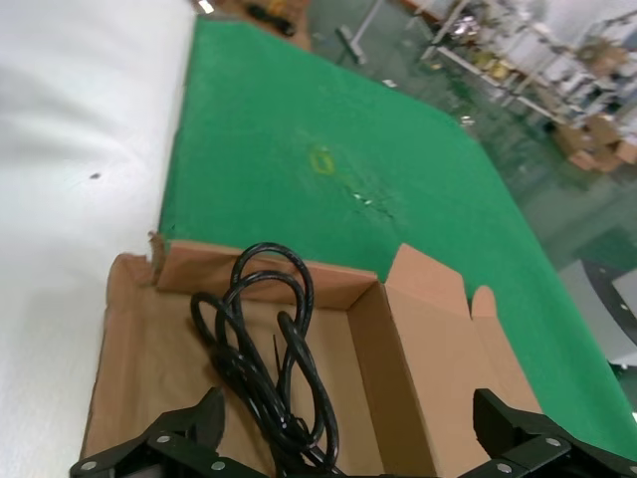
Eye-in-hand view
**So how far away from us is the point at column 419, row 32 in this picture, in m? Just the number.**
4.517

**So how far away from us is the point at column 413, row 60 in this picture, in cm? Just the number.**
382.5

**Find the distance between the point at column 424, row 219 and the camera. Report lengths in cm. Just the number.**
53.6

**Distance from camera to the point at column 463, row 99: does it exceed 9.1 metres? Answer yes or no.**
no

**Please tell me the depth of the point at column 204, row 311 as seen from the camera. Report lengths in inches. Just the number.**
11.6

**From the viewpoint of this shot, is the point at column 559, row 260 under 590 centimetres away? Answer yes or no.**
yes

